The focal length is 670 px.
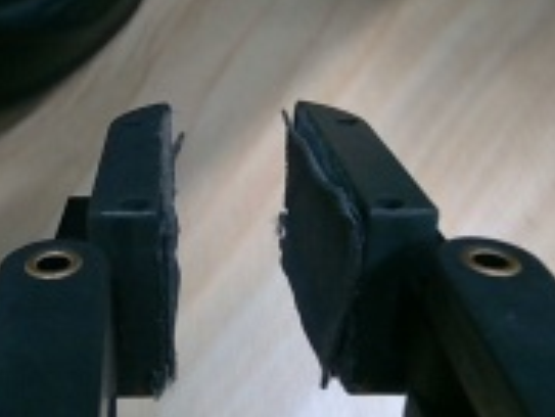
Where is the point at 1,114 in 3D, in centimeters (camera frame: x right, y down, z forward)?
(-6.4, -2.2, 14.7)

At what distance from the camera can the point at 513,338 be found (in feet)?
0.215

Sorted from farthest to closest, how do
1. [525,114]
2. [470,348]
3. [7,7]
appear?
[525,114]
[7,7]
[470,348]

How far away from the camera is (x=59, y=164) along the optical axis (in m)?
0.148

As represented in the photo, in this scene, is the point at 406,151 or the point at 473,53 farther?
the point at 473,53

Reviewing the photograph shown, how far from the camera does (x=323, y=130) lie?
9.8cm

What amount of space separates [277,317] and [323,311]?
0.061 meters

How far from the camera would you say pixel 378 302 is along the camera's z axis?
0.277 ft

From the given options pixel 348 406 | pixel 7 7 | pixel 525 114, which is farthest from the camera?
pixel 525 114

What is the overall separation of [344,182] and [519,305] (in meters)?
0.026

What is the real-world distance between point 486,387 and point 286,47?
0.438ft

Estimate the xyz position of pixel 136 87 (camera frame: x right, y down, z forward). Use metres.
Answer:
(-0.035, -0.030, 0.162)

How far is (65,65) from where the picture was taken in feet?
0.409

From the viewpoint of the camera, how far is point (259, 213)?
16.1 cm

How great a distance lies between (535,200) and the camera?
0.190 meters

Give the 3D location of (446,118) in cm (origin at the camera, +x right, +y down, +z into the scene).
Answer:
(4.6, -2.5, 19.1)

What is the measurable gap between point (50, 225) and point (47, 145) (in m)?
0.020

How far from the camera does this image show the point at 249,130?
6.63 inches

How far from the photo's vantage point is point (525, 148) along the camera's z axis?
196 mm

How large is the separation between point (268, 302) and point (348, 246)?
73mm

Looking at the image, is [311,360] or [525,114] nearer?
[311,360]

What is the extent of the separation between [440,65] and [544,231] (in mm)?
54

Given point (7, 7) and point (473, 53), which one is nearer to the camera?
point (7, 7)
